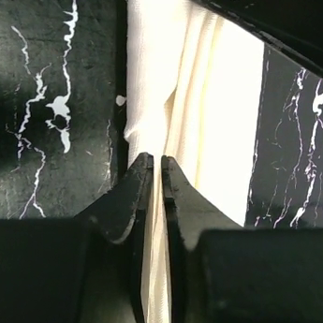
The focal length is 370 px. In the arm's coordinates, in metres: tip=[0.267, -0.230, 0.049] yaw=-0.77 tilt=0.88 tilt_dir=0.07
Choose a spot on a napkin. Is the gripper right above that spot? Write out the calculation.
Napkin: at (219, 105)
Spot straight below the gripper: (108, 140)
Error right in the image ~ 0.057 m
Error up in the image ~ 0.013 m
Image right, in the arm's axes = (cos(yaw), sin(yaw)) = (cos(-0.77), sin(-0.77)) = (0.718, -0.696)
Image up, in the arm's axes = (-sin(yaw), cos(yaw)) = (0.696, 0.718)
Move = error right * image right + error up * image up = 0.057 * (0.718, -0.696) + 0.013 * (0.696, 0.718) = (0.050, -0.030) m
New position = tip + move = (0.267, -0.230) + (0.050, -0.030) = (0.317, -0.260) m
Distance to move = sqrt(0.050**2 + (-0.030)**2) = 0.058 m
Lined up (within 0.02 m)? 0.058 >= 0.02, so no
